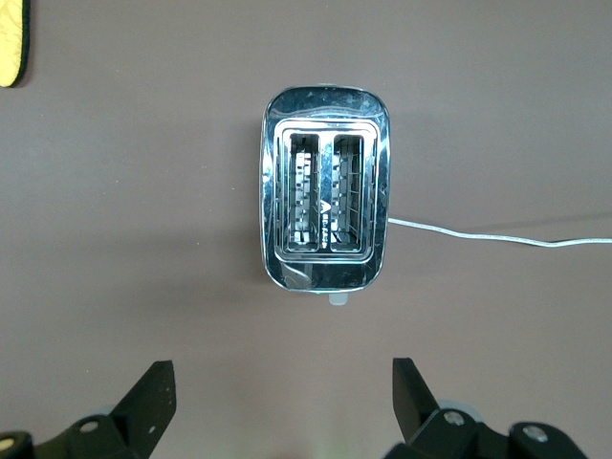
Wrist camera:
Query: Next, the distance between point [288, 26] and the toaster at [325, 201].
Result: 32.3 cm.
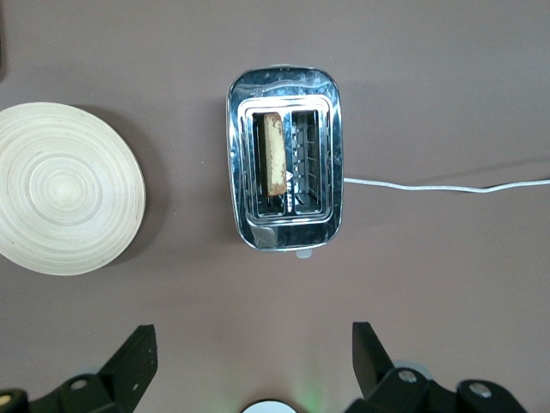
Query: Next, the distance between point [438, 289] and point [342, 292].
Result: 20.8 cm.
